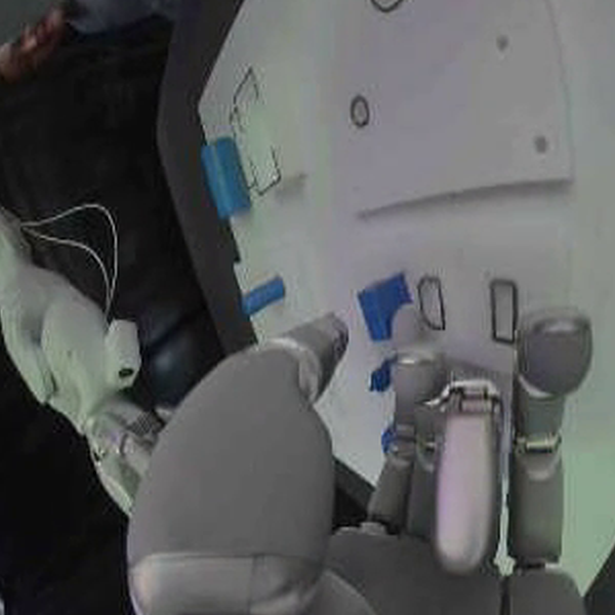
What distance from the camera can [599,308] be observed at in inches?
2.64

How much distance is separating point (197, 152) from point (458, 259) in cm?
36.6

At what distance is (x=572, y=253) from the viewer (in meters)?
0.073

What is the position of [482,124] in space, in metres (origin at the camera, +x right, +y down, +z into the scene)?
(0.061, -0.057, 0.083)

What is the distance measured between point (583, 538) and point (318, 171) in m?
0.247

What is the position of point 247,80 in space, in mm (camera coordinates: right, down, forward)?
(-47, -131, 181)

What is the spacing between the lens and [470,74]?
8.1 centimetres

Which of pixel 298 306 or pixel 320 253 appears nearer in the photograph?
pixel 320 253

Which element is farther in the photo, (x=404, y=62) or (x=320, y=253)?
(x=320, y=253)

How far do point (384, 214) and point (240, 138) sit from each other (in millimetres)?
158

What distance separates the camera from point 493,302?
103 mm

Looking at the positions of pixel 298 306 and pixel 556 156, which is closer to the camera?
pixel 556 156

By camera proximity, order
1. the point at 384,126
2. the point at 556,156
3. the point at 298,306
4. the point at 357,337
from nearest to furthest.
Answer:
1. the point at 556,156
2. the point at 384,126
3. the point at 357,337
4. the point at 298,306

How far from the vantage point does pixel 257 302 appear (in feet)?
0.776

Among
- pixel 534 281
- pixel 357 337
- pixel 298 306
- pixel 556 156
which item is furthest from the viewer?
pixel 298 306

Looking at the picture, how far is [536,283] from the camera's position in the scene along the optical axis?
0.281ft

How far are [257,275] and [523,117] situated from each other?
27.0 cm

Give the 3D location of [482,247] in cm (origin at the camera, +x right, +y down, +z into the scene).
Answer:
(7.2, -2.3, 10.2)

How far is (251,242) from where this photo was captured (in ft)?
0.976

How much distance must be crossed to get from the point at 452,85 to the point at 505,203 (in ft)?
0.140

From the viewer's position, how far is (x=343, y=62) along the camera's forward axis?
0.126m

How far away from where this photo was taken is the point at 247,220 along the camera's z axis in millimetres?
290

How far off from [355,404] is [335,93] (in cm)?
20.0
